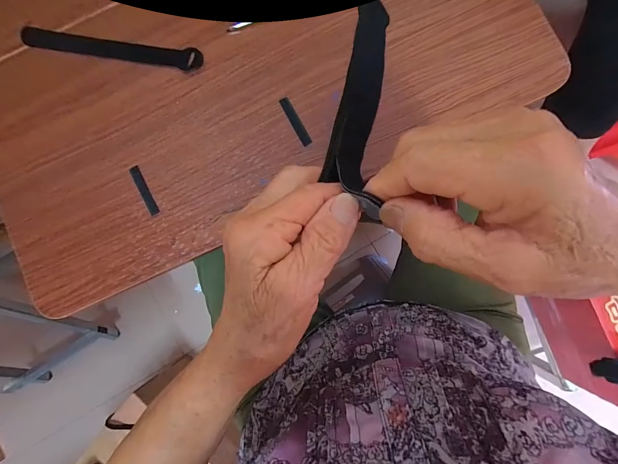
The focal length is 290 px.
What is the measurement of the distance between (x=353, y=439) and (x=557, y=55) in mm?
387

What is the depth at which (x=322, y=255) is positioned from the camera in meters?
0.141

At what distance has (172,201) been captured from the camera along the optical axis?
0.297 meters

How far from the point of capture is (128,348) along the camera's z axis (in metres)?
1.009

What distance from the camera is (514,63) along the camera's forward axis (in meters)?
0.289

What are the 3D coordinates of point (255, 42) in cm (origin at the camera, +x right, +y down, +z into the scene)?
(-5.6, -20.0, 30.9)

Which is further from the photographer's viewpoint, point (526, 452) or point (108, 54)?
point (108, 54)

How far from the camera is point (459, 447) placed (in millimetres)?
177

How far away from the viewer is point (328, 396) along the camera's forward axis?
0.788 ft

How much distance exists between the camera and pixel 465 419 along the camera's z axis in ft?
0.614

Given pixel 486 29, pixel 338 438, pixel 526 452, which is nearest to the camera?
pixel 526 452

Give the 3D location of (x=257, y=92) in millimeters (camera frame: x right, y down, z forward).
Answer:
(-53, -145, 305)

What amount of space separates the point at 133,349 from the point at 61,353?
0.216 metres

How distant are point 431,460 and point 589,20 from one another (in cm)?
71.6

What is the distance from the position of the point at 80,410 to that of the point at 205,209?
1122 millimetres

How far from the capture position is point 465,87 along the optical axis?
0.289 metres

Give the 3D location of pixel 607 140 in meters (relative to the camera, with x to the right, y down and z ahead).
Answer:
(0.726, -0.222, 0.714)

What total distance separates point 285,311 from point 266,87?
0.255 m

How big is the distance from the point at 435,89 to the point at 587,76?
48.4 centimetres

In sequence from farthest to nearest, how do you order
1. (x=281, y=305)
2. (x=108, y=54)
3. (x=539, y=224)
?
(x=108, y=54) > (x=281, y=305) > (x=539, y=224)

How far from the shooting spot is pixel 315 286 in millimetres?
138

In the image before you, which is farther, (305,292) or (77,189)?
(77,189)
